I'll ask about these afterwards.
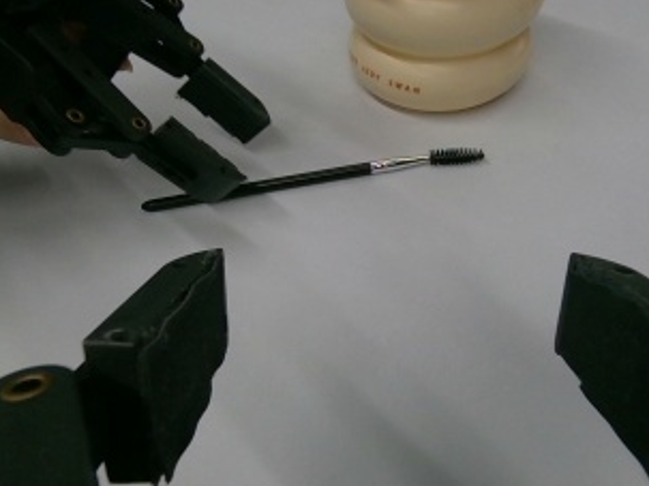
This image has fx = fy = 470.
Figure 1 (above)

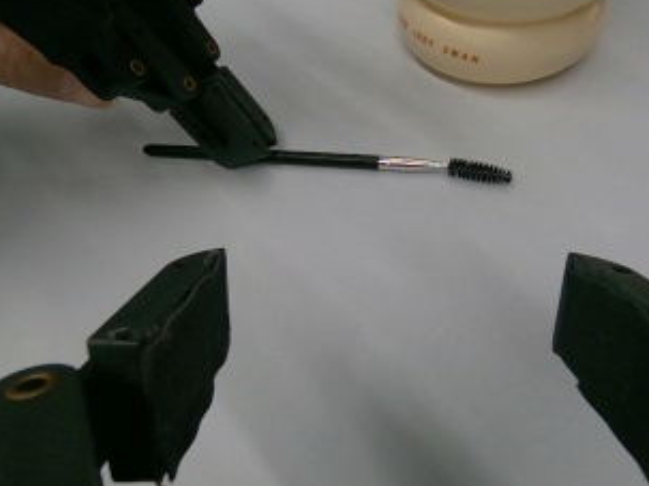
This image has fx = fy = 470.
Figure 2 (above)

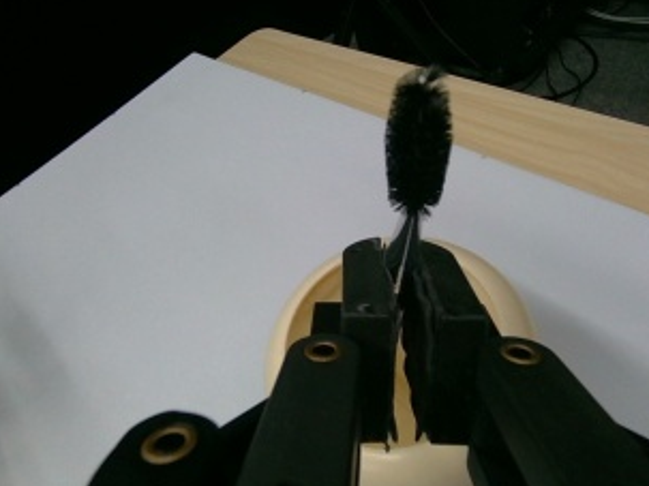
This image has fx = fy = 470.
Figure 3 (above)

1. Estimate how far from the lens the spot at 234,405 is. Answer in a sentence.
From the viewpoint of this photo, the spot at 234,405 is 27.8 cm away.
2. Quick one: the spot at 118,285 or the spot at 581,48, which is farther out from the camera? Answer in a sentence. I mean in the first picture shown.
Of the two, the spot at 581,48 and the spot at 118,285, the farther is the spot at 581,48.
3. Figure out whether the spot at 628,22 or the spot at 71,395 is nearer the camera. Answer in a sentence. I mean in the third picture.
Of the spot at 71,395 and the spot at 628,22, nearest the camera position is the spot at 71,395.
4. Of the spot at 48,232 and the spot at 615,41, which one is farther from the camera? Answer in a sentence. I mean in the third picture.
Checking the spot at 615,41 against the spot at 48,232, the farther from the camera turns out to be the spot at 615,41.
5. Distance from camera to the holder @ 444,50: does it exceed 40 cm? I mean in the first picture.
no
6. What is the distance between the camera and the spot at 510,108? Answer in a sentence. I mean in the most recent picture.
The range from the camera to the spot at 510,108 is 38.8 cm.
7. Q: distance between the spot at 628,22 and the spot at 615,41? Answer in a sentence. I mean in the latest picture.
From the spot at 628,22 to the spot at 615,41 it is 7.1 cm.
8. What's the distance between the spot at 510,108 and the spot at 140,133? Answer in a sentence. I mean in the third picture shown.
The real-world distance between the spot at 510,108 and the spot at 140,133 is approximately 36.5 cm.
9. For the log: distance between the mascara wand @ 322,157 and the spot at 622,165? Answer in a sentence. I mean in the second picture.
The distance separating the mascara wand @ 322,157 and the spot at 622,165 is roughly 12.7 cm.
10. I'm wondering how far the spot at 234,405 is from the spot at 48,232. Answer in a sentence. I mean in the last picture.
Taking depth into account, the spot at 48,232 and the spot at 234,405 are 27.8 cm apart.
